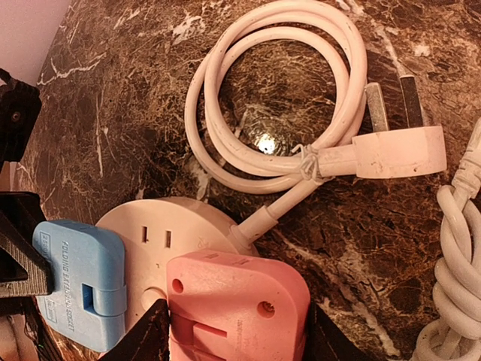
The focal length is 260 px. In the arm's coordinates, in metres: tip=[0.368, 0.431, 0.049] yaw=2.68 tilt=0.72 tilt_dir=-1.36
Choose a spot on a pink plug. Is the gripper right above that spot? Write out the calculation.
Pink plug: at (237, 306)
Going straight down, the gripper lands at: (234, 311)
Offset right in the picture: about 0.011 m
Offset up in the picture: about 0.010 m
Picture right, in the arm's axes = (cos(yaw), sin(yaw)) = (cos(2.68), sin(2.68)) = (-0.895, 0.445)
Picture up, in the arm's axes = (-sin(yaw), cos(yaw)) = (-0.445, -0.895)
Move = offset right * picture right + offset up * picture up = 0.011 * (-0.895, 0.445) + 0.010 * (-0.445, -0.895) = (-0.014, -0.004) m
Goal = tip + move = (0.368, 0.431) + (-0.014, -0.004) = (0.354, 0.427) m
Length of the move = sqrt((-0.014)^2 + (-0.004)^2) = 0.015 m
Lined up (within 0.02 m)? 0.015 < 0.02, so yes
